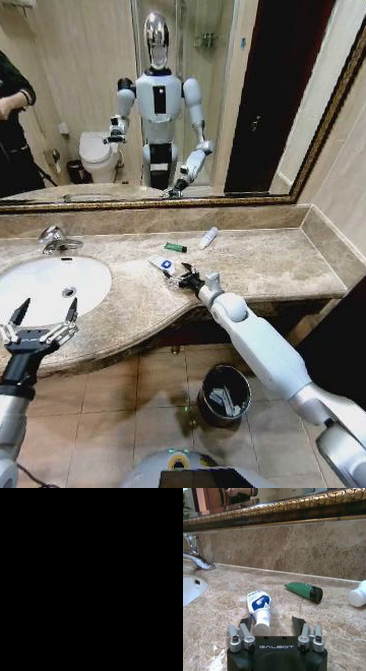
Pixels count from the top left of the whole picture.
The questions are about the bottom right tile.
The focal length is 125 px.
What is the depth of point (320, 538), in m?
0.364
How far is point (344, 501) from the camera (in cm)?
31.1
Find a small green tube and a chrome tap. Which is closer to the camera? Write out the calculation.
Small green tube: at (303, 591), depth: about 29.3 cm
Chrome tap: at (194, 554), depth: about 54.6 cm
Compare the depths: 29.3 < 54.6
Closer: small green tube
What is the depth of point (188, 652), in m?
0.192
